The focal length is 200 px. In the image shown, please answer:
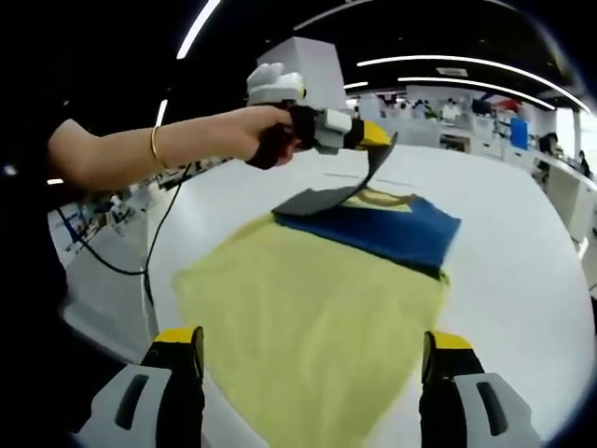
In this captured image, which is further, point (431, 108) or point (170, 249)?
point (431, 108)

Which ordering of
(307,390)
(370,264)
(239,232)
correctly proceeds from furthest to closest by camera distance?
(239,232) > (370,264) > (307,390)

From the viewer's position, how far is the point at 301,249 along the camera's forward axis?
0.958 feet

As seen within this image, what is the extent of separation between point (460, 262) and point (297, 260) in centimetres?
22.1

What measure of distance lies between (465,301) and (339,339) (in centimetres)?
13.9

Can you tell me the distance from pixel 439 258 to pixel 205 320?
30.2 centimetres

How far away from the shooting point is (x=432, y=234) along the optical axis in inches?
9.82

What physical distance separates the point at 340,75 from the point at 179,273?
4035 millimetres

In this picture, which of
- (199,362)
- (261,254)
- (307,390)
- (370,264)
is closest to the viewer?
(199,362)

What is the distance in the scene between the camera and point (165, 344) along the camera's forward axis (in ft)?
0.225

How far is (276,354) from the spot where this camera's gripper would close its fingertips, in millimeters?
73

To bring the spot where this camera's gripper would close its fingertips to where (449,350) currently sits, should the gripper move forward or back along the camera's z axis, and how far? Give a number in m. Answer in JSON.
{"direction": "back", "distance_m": 0.060}

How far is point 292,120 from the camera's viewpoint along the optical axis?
18.9cm

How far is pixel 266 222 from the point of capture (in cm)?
38.5

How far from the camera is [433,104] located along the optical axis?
4.055 m

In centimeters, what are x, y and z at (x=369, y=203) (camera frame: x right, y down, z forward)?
(12.1, -7.3, 37.2)

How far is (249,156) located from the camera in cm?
19.7

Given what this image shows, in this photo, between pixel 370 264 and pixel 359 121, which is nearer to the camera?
pixel 359 121

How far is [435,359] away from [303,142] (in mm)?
232

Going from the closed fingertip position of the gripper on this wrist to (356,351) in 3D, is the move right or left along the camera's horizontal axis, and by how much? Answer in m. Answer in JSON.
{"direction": "right", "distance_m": 0.031}

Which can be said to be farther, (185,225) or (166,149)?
(185,225)

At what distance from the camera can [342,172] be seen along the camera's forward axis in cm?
59.1

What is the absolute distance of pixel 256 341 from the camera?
178mm

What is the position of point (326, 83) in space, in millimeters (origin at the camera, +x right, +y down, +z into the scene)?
(299, -2630, 2548)

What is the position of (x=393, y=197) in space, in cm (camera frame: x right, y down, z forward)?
(17.5, -8.8, 37.5)

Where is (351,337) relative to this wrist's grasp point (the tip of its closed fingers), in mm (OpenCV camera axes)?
(28, 33, 35)

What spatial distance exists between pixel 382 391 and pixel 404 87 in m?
7.212
